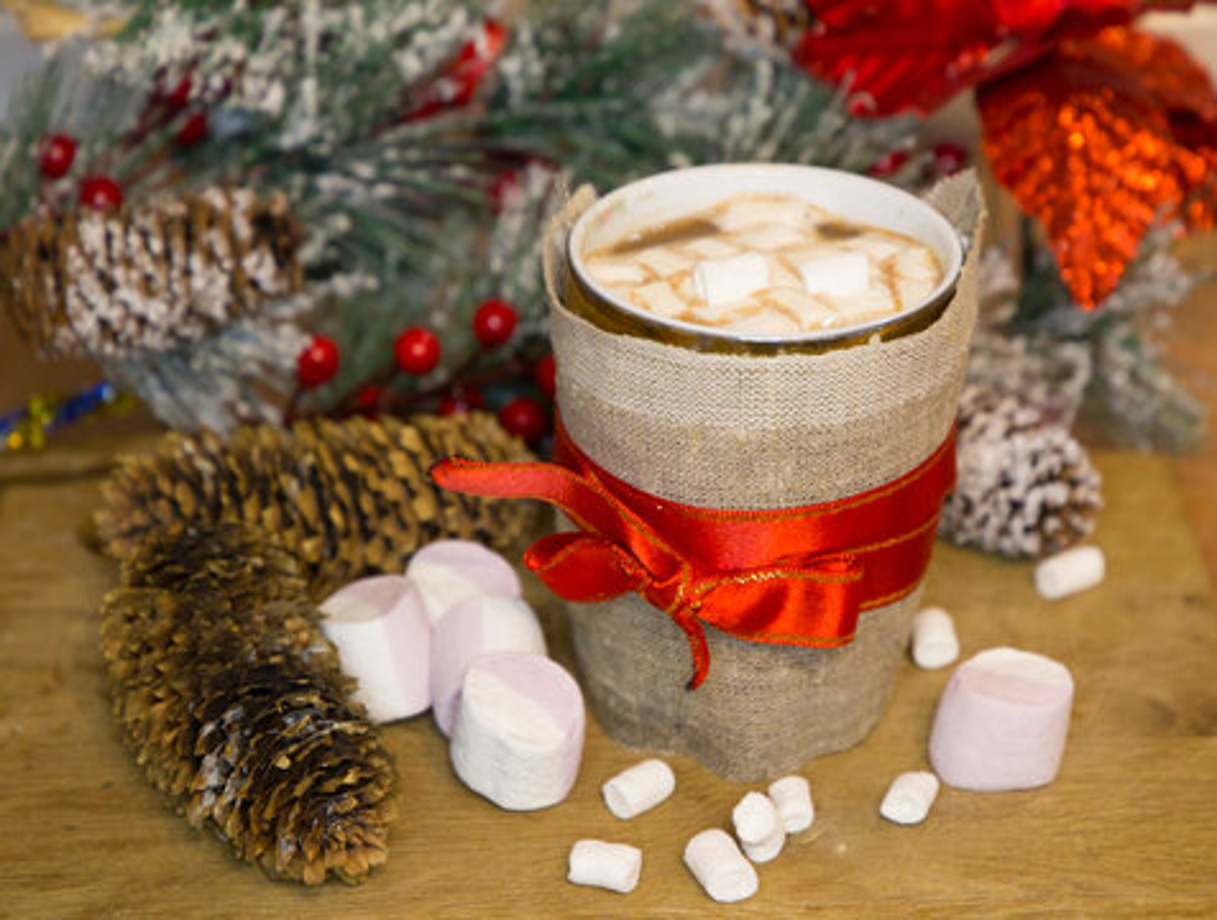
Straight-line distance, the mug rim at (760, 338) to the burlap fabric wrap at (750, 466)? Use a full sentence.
A straight line from the mug rim at (760, 338) to the burlap fabric wrap at (750, 466) would be 2.8 centimetres long.

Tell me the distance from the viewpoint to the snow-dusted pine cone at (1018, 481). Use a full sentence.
The camera is separated from the snow-dusted pine cone at (1018, 481) by 55.1 centimetres.

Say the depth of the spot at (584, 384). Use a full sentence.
The estimated depth of the spot at (584, 384) from the camera is 45.7 centimetres.

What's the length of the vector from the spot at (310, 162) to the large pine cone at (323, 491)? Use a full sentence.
A string stretched from the spot at (310, 162) to the large pine cone at (323, 491) would measure 9.9 centimetres.

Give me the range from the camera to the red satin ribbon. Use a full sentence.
The camera's distance to the red satin ribbon comes out to 46.0 centimetres.

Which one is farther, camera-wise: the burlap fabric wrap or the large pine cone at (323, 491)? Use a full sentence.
Comparing the burlap fabric wrap with the large pine cone at (323, 491), the object at greater depth is the large pine cone.

